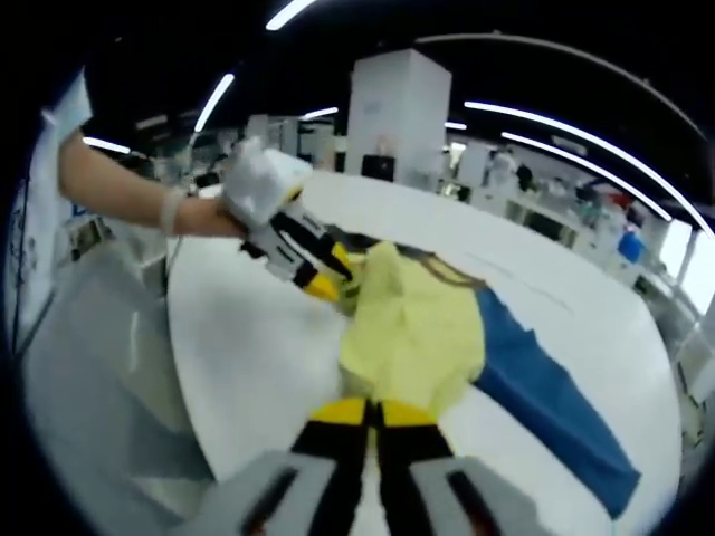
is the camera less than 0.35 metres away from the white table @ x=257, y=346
yes
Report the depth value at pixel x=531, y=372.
0.226 metres
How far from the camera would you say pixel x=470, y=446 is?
0.159 metres
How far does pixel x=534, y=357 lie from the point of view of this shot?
0.246 metres
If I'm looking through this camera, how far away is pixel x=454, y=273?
0.408 metres
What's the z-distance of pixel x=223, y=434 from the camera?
0.145 metres
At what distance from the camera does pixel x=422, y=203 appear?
0.907 metres
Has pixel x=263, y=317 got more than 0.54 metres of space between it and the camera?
no
